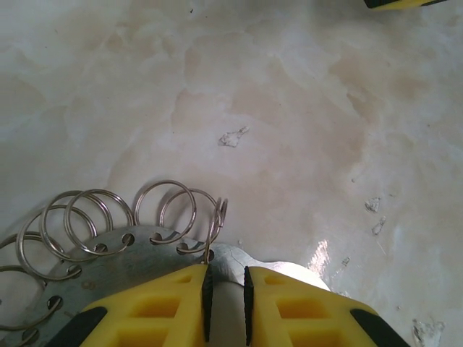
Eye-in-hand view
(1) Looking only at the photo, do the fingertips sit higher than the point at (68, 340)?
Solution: yes
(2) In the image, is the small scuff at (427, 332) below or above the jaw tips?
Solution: below
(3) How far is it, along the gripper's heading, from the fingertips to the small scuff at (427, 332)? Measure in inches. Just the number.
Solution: 0.3
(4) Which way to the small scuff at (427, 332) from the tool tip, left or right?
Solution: right
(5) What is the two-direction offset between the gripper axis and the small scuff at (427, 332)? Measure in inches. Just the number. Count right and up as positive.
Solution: [3.2, -1.5]
